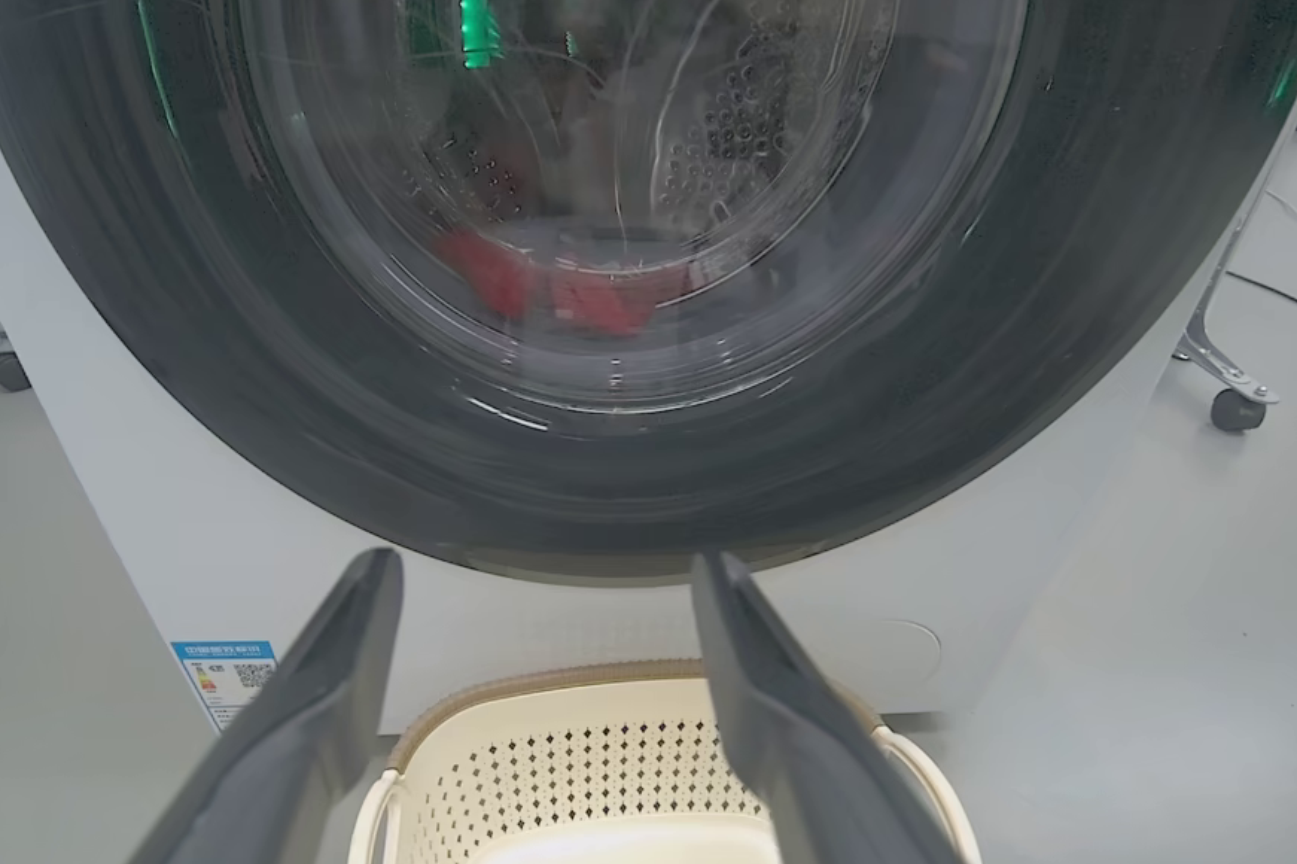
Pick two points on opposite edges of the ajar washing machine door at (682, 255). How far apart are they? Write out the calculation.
Physical size ≈ 43.7 cm
Edges: (60, 255), (1205, 255)
Apparent size = 1205 − 60 = 1145 px
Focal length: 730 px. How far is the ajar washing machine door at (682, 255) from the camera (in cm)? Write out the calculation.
Depth = focal length × physical size ÷ apparent size = 730 × 43.7 ÷ 1145 = 27.9 cm
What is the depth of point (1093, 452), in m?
0.38
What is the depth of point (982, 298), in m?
0.29
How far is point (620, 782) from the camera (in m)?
0.46
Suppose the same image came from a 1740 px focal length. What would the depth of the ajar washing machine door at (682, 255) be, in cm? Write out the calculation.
Depth = focal length × physical size ÷ apparent size = 1740 × 43.7 ÷ 1145 = 66.4 cm
